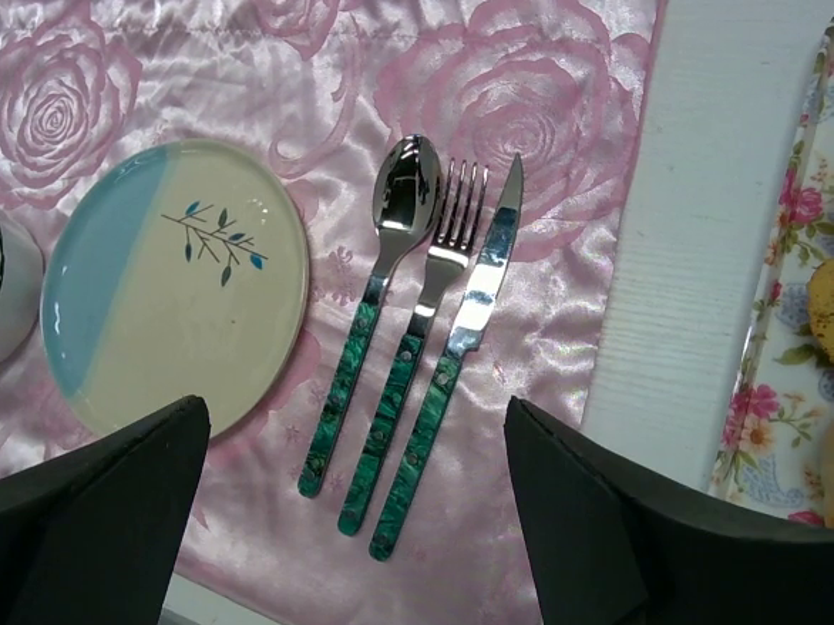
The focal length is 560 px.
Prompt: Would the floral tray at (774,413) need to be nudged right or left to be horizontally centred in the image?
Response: left

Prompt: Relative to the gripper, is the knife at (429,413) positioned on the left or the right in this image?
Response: right

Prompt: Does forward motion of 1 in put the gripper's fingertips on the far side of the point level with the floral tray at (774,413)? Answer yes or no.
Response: no

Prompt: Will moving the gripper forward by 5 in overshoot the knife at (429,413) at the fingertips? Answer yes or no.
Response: yes

